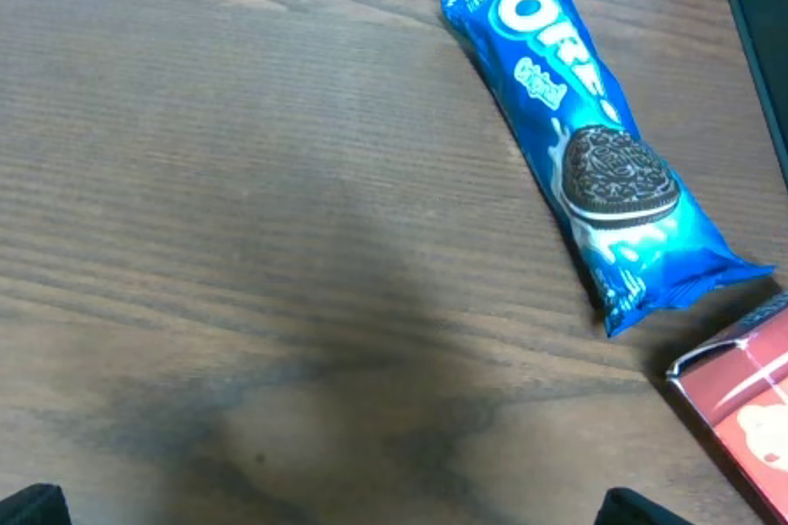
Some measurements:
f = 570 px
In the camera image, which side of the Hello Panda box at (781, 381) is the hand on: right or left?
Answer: Left
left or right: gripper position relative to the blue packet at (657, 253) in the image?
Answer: Left
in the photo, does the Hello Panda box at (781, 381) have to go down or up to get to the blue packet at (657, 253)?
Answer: Up
